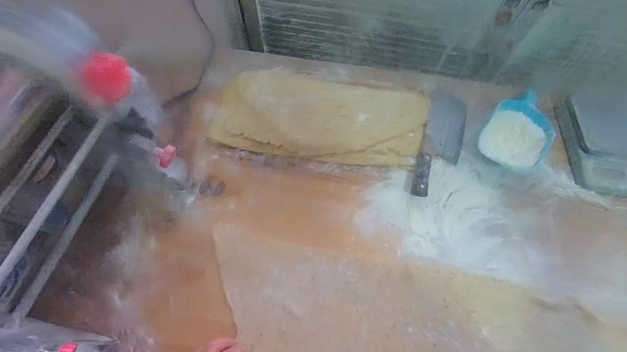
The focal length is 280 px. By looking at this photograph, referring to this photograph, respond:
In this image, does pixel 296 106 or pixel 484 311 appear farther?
pixel 296 106

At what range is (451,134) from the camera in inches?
23.48

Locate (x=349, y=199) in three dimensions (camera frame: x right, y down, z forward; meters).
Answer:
(0.068, 0.045, 0.531)

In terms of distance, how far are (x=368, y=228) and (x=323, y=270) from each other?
0.369 feet

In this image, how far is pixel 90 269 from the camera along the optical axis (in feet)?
1.596

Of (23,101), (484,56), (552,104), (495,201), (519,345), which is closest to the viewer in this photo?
(23,101)

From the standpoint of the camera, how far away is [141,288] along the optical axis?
0.479m

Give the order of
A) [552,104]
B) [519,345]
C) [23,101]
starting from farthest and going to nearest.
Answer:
[552,104] → [519,345] → [23,101]

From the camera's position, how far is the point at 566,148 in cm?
60.1

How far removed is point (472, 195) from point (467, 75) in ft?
1.325

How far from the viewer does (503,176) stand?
0.565 m

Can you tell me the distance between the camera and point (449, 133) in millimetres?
595

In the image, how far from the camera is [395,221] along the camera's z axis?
52.2cm

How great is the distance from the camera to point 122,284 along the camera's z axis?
0.482 metres

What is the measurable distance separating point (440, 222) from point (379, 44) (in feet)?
1.695

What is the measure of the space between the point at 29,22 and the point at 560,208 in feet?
2.596

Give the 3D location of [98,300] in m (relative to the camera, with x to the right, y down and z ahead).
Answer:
(-0.360, 0.209, 0.468)

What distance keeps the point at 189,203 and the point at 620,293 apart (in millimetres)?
778

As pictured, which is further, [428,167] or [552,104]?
[552,104]

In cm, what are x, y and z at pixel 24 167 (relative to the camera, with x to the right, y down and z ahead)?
(-29.2, -0.9, 28.2)

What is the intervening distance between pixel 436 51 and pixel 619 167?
1.536ft

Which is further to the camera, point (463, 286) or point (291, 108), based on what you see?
point (291, 108)

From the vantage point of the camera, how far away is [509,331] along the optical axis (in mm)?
449
